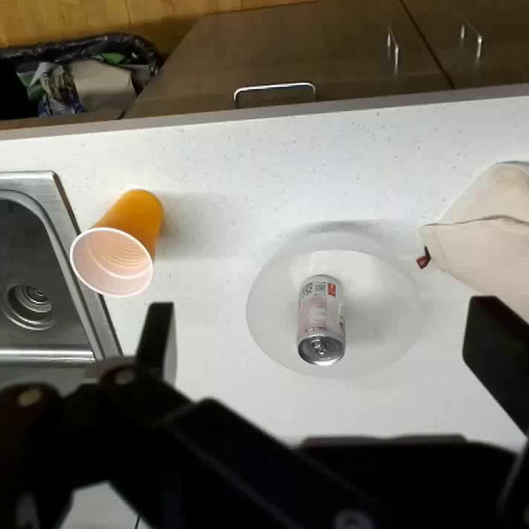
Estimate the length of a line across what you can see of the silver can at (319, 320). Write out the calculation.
Actual size ≈ 5.3 cm
Edges: (298, 320), (343, 320)
Size in pixels = 343 - 298 = 45 px
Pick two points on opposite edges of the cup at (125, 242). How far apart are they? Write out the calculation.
Actual size ≈ 7.8 cm
Edges: (79, 234), (154, 247)
Size in pixels = √((154 - 79)² + (247 - 234)²) = 76 px
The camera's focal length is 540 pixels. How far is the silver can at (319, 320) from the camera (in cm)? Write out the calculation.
Depth = focal length × actual size / size in pixels = 540 × 5.3 / 45 = 63.6 cm
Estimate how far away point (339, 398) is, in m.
0.825
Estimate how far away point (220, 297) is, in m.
0.744
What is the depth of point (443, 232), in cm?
62.2
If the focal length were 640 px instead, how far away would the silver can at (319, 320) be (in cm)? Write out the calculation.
Depth = focal length × actual size / size in pixels = 640 × 5.3 / 45 = 75.4 cm
